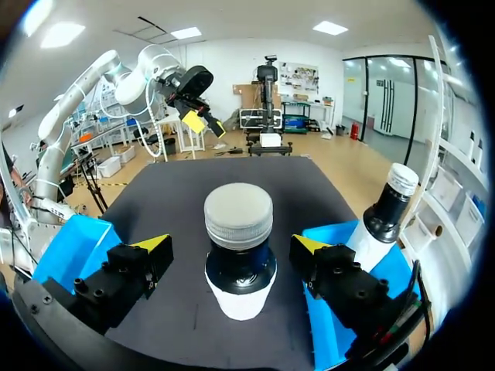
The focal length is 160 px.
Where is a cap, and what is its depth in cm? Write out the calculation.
Position in the image: (237, 208)
Edges: (205, 216), (272, 216)
Size in pixels = 272 - 205 = 67 px
Real size ≈ 3.6 cm
Distance = focal length * real size / size in pixels = 160 * 3.6 / 67 = 8.6 cm
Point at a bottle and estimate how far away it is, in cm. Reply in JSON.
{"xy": [241, 262], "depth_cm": 9.3}
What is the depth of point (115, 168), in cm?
225.8
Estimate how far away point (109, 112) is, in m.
3.30
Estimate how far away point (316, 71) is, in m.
3.29
